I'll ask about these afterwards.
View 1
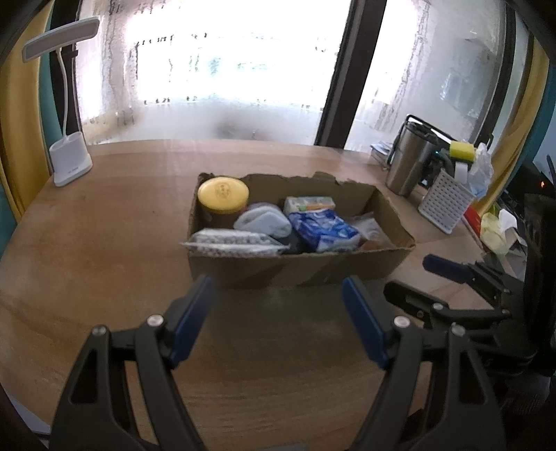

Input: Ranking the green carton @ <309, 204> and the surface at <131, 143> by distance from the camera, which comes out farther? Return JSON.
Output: {"answer": "surface at <131, 143>"}
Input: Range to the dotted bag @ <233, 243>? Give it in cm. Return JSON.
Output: {"answer_cm": 17.8}
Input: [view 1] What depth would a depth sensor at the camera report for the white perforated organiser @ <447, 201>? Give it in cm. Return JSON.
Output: {"answer_cm": 33.7}
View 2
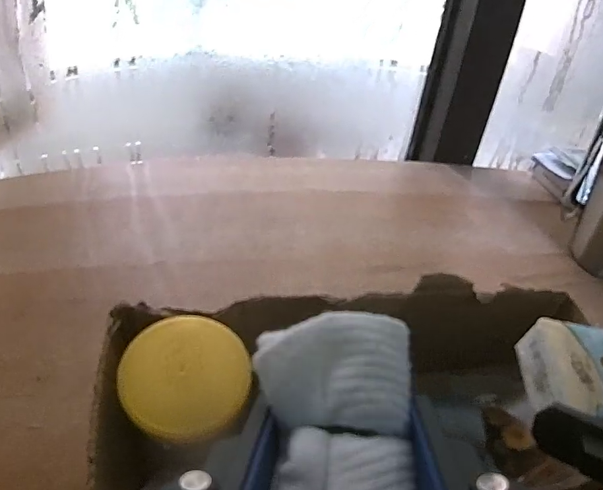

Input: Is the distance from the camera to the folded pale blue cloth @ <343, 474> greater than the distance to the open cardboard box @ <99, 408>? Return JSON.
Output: {"answer": false}
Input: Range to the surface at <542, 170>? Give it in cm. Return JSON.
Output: {"answer_cm": 46.8}
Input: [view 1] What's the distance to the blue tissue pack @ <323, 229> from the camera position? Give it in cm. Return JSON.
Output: {"answer_cm": 21.7}
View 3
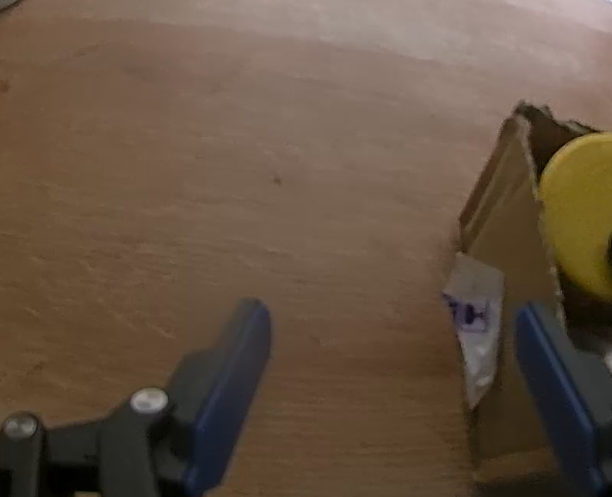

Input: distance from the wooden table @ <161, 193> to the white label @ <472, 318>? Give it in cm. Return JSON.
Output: {"answer_cm": 13.1}
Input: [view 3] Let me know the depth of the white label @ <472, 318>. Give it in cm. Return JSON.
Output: {"answer_cm": 14.7}
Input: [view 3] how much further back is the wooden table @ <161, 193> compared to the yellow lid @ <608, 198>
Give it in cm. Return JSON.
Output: {"answer_cm": 6.8}
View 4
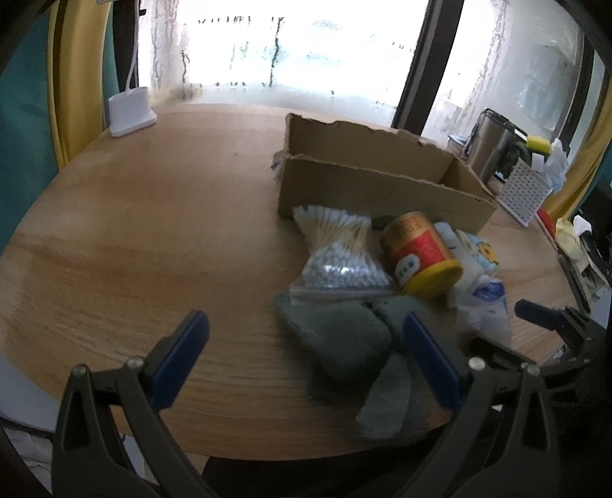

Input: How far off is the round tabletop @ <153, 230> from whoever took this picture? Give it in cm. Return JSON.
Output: {"answer_cm": 18.9}
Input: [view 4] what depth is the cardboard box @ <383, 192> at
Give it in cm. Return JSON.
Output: {"answer_cm": 19.9}
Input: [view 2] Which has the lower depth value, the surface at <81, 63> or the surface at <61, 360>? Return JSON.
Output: {"answer": "surface at <61, 360>"}
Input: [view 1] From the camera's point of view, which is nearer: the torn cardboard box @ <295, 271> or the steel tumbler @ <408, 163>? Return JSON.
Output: {"answer": "torn cardboard box"}
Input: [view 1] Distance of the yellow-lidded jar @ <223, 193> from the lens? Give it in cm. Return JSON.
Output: {"answer_cm": 22.4}
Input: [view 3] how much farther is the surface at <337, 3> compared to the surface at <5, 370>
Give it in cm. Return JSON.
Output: {"answer_cm": 12.3}
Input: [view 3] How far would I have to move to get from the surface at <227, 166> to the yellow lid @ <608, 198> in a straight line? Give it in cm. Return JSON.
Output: {"answer_cm": 15.1}
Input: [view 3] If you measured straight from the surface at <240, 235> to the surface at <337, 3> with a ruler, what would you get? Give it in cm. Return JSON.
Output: {"answer_cm": 17.8}
